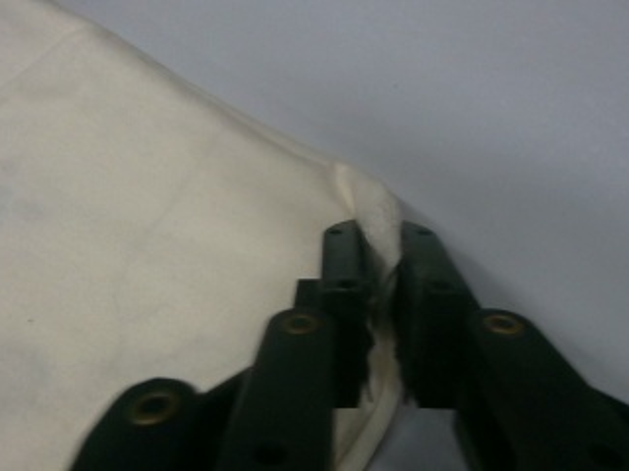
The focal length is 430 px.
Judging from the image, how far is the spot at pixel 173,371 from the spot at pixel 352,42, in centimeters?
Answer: Straight line: 12.0 centimeters.
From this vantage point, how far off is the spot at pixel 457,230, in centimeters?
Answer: Approximately 11.7 centimeters.
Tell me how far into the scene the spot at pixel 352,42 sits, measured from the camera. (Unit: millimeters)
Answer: 149 millimeters from the camera.
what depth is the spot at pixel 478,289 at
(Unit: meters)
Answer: Somewhere near 0.110 meters.
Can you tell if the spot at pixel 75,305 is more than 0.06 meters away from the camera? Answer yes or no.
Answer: Yes
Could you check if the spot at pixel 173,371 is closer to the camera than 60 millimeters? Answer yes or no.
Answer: No
